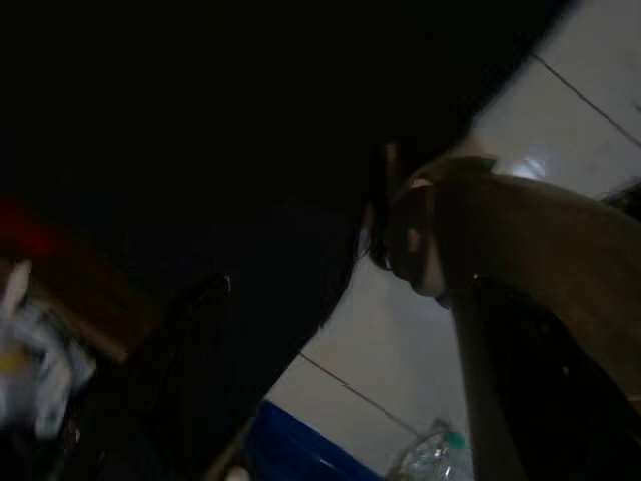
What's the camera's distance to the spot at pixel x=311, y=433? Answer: 69.3 centimetres
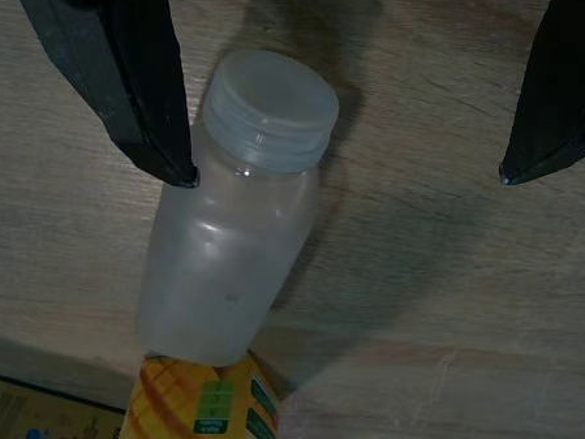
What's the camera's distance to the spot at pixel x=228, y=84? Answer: 14.8 centimetres
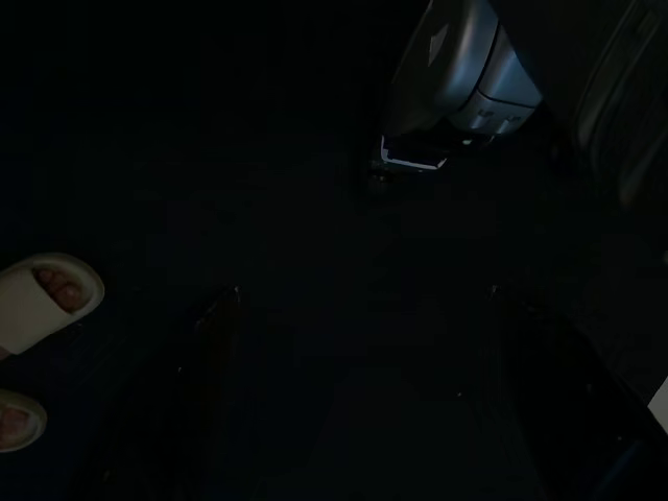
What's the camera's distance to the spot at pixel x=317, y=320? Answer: 58.4 centimetres
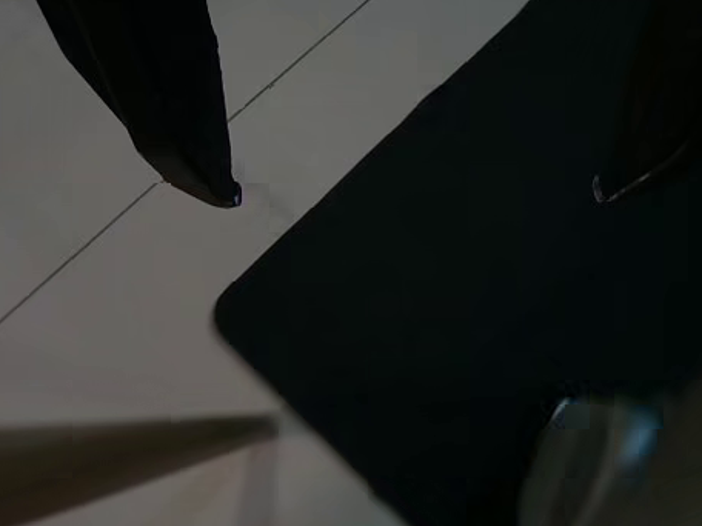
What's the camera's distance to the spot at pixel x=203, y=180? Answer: 10.1 centimetres
